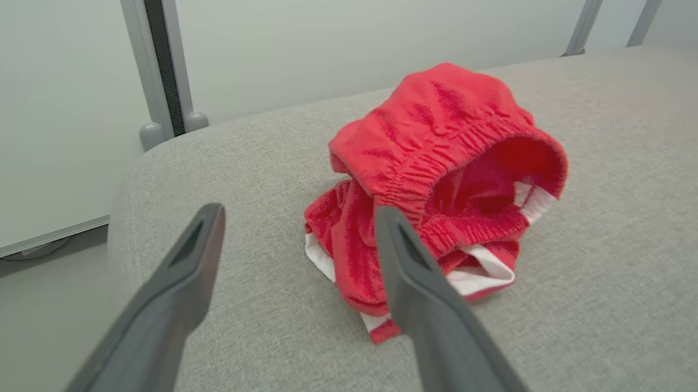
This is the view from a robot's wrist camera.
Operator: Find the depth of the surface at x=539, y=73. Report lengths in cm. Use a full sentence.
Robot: The camera is separated from the surface at x=539, y=73 by 53.1 centimetres.
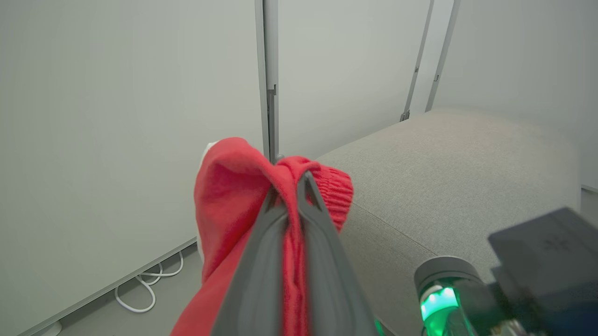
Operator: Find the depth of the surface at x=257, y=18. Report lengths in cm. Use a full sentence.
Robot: The camera is separated from the surface at x=257, y=18 by 60.9 centimetres.
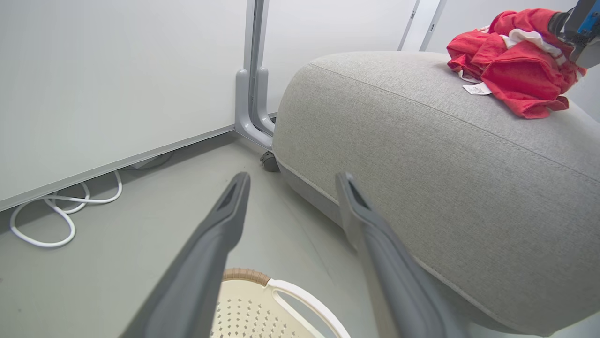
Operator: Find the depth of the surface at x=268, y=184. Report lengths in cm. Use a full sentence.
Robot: The camera is separated from the surface at x=268, y=184 by 61.9 centimetres.
